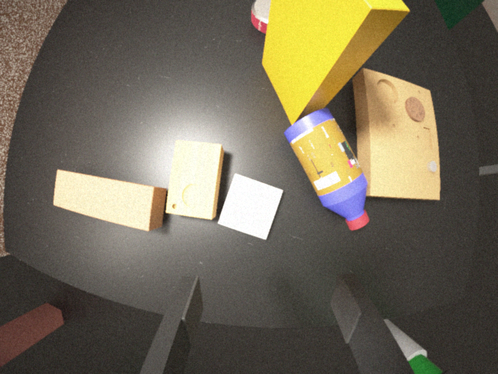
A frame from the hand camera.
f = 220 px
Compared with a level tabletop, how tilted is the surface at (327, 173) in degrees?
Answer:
37
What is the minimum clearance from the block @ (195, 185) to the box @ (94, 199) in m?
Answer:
0.016
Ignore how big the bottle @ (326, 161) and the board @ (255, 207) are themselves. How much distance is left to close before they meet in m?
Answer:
0.037
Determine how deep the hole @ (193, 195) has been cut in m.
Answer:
0.004
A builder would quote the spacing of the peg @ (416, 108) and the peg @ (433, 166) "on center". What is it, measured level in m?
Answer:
0.094
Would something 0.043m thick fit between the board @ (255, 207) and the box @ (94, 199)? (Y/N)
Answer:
Y.
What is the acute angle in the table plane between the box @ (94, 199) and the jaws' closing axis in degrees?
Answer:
8
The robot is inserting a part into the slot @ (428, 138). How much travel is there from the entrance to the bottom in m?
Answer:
0.005
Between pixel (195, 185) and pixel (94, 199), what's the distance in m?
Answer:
0.144
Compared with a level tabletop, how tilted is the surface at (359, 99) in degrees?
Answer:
90
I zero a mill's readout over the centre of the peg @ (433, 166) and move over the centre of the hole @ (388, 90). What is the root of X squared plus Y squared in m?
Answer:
0.136
